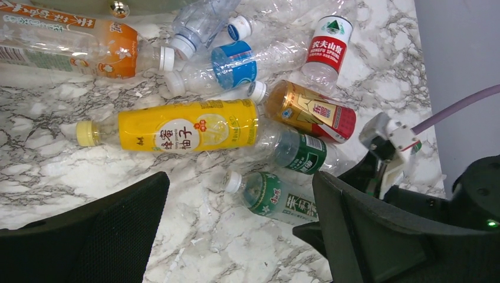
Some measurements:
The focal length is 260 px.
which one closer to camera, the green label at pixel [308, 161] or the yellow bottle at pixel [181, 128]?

I'd say the yellow bottle.

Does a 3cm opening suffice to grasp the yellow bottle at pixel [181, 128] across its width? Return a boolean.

False

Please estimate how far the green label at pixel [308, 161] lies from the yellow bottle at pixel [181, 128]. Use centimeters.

They're about 19.5cm apart.

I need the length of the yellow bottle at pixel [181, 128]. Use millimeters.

Around 212mm long.

